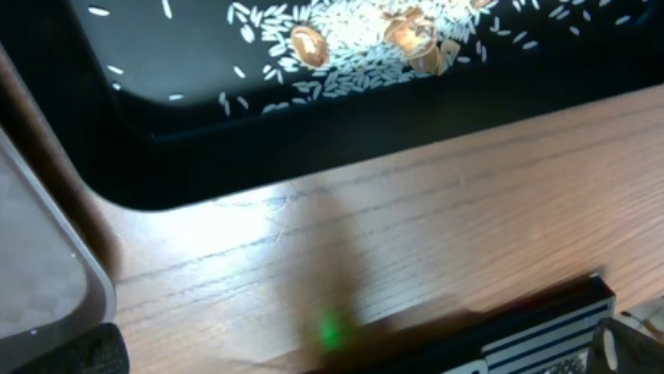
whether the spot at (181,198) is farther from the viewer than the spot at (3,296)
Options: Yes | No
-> No
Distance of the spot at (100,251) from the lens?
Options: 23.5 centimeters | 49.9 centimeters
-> 23.5 centimeters
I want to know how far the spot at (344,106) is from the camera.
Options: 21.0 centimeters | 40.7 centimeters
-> 21.0 centimeters
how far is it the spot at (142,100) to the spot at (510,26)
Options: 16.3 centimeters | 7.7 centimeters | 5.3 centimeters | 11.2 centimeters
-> 16.3 centimeters
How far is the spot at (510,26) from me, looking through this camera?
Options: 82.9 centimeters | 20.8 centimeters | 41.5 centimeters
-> 20.8 centimeters
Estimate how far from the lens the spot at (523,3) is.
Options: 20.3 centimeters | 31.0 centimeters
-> 20.3 centimeters
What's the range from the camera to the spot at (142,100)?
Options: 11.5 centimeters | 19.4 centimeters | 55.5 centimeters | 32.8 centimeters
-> 19.4 centimeters
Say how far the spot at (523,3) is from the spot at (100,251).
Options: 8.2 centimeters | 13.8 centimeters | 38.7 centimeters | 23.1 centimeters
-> 23.1 centimeters
